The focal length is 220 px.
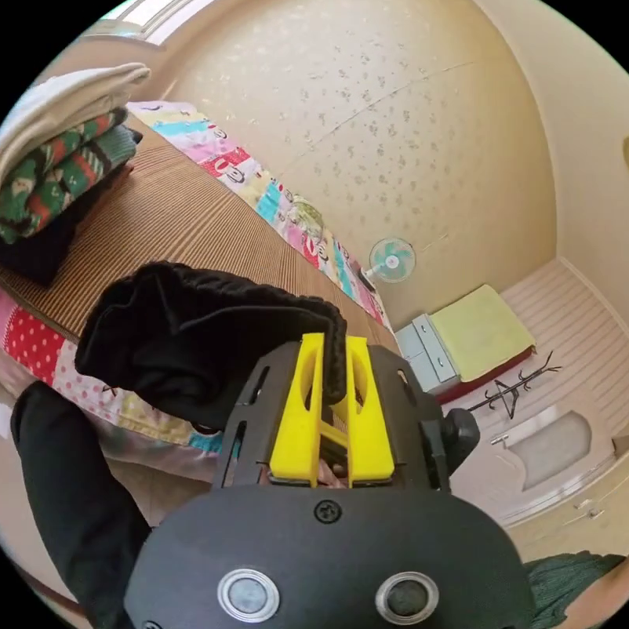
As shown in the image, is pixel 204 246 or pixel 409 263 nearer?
pixel 204 246

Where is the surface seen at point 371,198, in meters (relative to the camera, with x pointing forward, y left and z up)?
(1.704, -0.455, 0.985)

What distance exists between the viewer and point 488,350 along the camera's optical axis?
1.957m

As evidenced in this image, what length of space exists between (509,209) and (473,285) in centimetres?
103.2

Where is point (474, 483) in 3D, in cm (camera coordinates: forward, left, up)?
(157.3, -175.6, -185.8)

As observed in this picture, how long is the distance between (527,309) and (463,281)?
1025 mm

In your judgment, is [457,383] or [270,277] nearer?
[270,277]

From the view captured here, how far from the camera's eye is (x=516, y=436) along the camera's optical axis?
4.993 ft

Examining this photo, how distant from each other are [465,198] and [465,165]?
326 mm

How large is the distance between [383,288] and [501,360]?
5.121 ft

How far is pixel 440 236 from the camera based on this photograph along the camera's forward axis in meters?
1.929

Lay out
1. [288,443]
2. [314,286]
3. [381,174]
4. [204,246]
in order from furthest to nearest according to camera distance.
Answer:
[381,174], [314,286], [204,246], [288,443]

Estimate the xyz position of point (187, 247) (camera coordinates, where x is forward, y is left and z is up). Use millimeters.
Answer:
(528, 336, 182)

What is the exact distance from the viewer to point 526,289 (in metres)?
2.126

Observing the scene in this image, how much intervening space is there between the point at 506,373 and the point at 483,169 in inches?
87.62

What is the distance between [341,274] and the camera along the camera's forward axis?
58.38 inches

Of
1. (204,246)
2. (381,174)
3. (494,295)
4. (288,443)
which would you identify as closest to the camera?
(288,443)

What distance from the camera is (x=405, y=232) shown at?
6.266 ft

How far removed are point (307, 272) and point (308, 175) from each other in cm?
102.7

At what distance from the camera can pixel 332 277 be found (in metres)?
1.303

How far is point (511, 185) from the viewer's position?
1.461 meters

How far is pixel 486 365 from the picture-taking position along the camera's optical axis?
1895 mm

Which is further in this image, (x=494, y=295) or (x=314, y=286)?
(x=494, y=295)
